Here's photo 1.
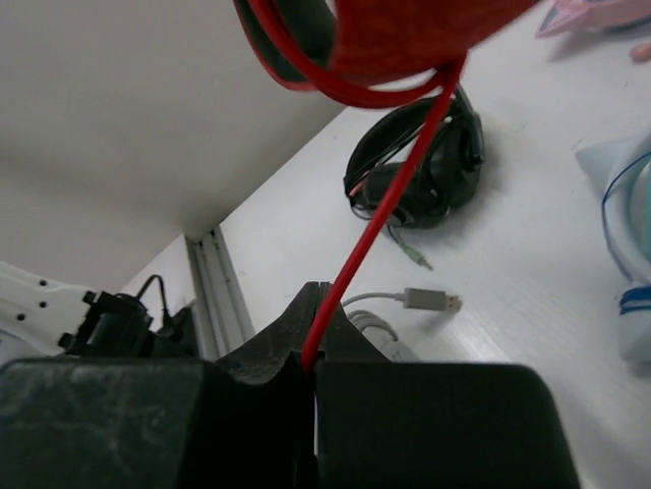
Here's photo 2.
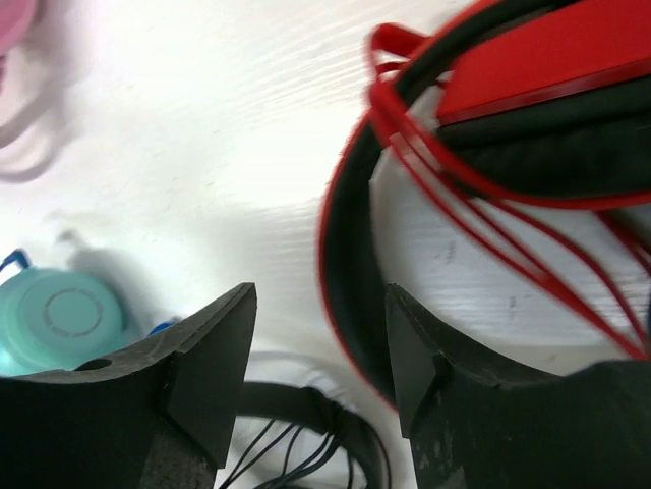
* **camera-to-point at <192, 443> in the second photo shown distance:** 3.3 inches
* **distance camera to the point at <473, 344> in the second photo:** 3.5 inches
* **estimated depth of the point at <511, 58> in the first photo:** 19.4 inches
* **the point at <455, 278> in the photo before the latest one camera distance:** 14.3 inches
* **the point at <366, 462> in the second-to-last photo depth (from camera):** 1.1 inches
